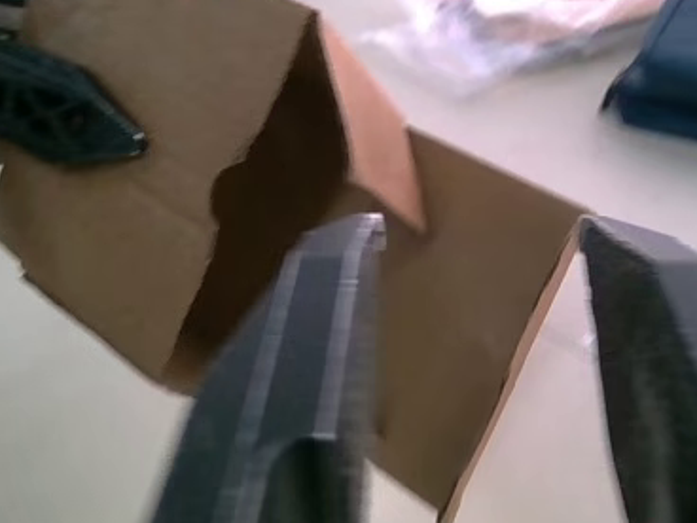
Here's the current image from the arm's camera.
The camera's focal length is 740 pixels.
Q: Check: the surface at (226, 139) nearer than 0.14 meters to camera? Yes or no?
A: No
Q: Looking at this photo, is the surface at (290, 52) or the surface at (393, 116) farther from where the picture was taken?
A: The surface at (393, 116)
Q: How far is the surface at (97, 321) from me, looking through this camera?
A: 0.188 meters
